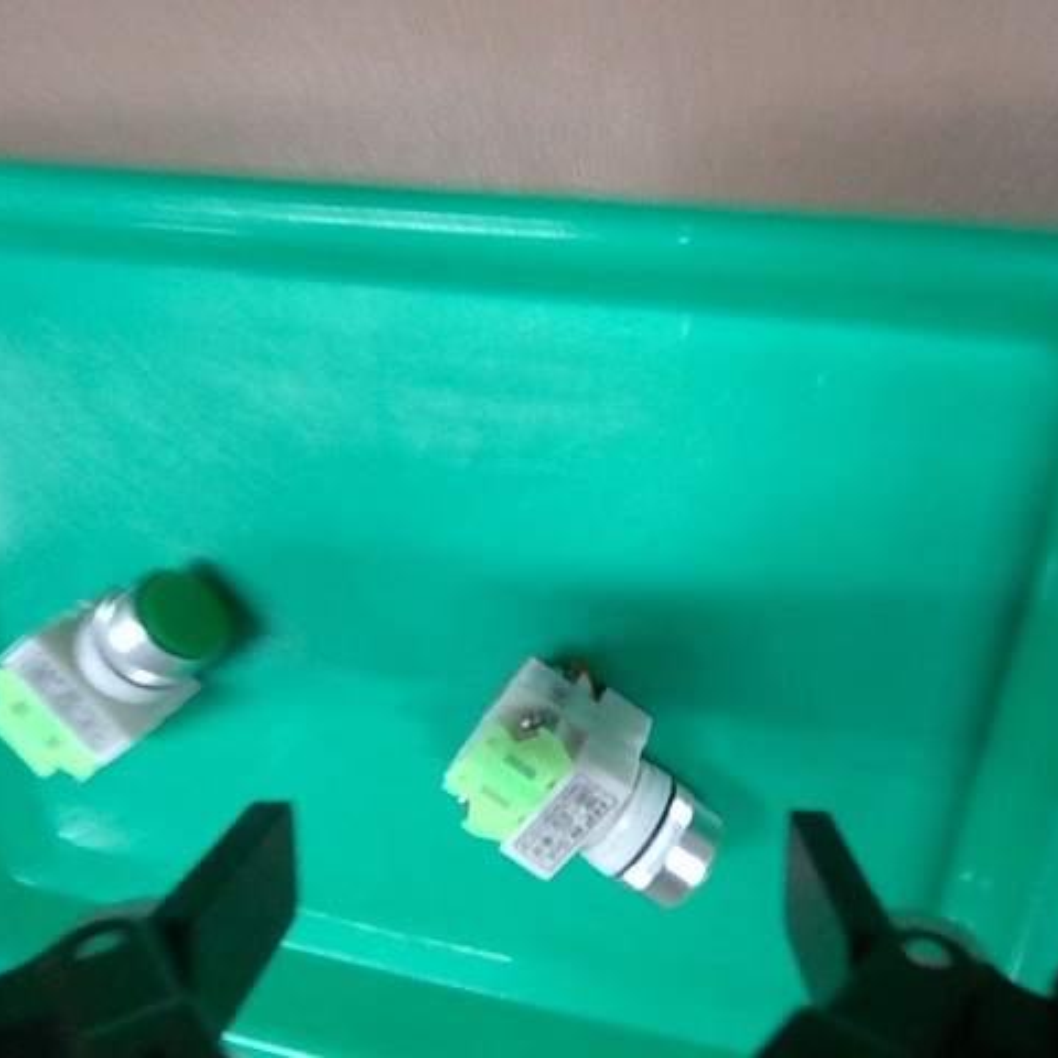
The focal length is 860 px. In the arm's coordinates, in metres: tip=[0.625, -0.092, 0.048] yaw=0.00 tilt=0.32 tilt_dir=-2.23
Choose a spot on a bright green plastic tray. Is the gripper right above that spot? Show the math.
Bright green plastic tray: at (865, 494)
Going straight down, the gripper lands at: (572, 777)
Error right in the picture: about 0.060 m
Error up in the picture: about 0.060 m
Picture right, in the arm's axes = (cos(yaw), sin(yaw)) = (cos(0.00), sin(0.00)) = (1.000, 0.000)
Picture up, in the arm's axes = (-sin(yaw), cos(yaw)) = (0.000, 1.000)
Move = error right * picture right + error up * picture up = 0.060 * (1.000, 0.000) + 0.060 * (0.000, 1.000) = (0.060, 0.060) m
Target = tip + move = (0.625, -0.092) + (0.060, 0.060) = (0.685, -0.032) m
Length of the move = sqrt(0.060^2 + 0.060^2) = 0.085 m
Lined up (within 0.02 m)? 0.085 >= 0.02, so no
